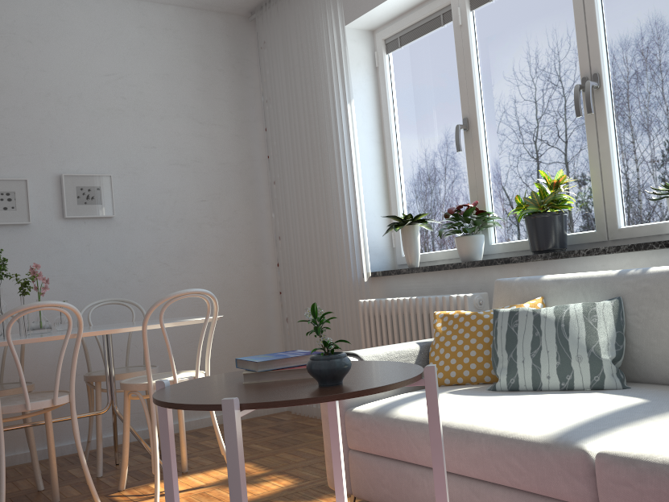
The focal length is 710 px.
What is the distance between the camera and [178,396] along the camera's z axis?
1.51 m

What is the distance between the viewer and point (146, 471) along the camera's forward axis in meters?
3.68

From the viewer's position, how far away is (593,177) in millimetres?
3253

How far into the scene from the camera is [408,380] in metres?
1.47

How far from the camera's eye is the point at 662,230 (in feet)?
9.82

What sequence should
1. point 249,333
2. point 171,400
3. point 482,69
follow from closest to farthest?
point 171,400
point 482,69
point 249,333

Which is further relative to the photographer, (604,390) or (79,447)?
(79,447)

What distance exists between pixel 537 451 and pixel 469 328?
35.9 inches

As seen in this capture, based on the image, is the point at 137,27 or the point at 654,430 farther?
the point at 137,27

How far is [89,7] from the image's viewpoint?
463 centimetres

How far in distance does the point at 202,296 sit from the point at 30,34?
232 cm

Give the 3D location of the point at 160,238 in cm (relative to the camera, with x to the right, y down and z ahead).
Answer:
(-116, -9, 475)

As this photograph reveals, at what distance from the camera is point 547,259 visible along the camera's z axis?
3.17m

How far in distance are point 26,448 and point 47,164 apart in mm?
1713

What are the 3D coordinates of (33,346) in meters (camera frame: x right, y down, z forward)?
(-1.81, 0.58, 4.24)

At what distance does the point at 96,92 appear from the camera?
4599 millimetres

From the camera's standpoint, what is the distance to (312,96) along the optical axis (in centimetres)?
455

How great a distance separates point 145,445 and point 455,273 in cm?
176

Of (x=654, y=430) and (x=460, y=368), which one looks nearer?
(x=654, y=430)

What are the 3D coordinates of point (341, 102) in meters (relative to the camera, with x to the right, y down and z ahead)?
(0.04, -0.89, 4.30)

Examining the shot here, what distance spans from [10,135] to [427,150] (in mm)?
2503

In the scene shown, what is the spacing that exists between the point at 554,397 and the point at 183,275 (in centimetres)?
311

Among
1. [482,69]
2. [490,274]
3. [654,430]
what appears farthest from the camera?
[482,69]
